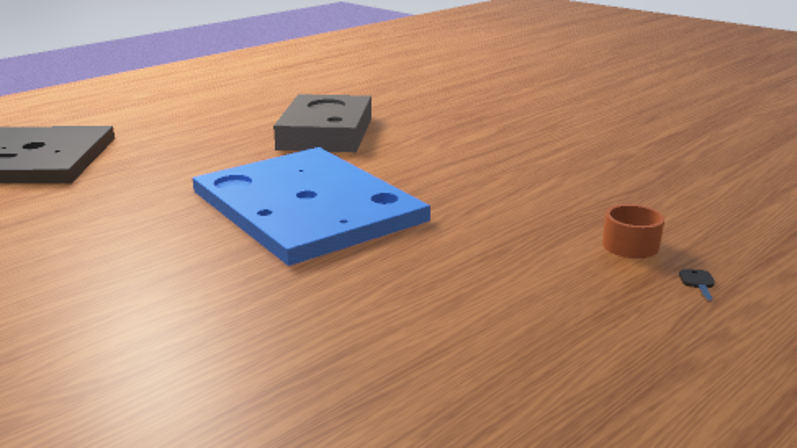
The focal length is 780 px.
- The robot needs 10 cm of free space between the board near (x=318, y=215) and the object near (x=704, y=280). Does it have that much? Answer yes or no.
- yes
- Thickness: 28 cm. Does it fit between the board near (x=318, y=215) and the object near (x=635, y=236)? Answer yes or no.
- no
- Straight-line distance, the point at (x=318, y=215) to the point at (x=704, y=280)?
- approx. 30 cm
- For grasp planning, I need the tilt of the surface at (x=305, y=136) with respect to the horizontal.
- approx. 90 degrees
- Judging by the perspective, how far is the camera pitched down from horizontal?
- approx. 25 degrees
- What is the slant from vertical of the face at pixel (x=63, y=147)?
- approx. 90 degrees
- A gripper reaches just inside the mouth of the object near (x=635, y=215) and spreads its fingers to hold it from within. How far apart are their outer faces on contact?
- approx. 4 cm
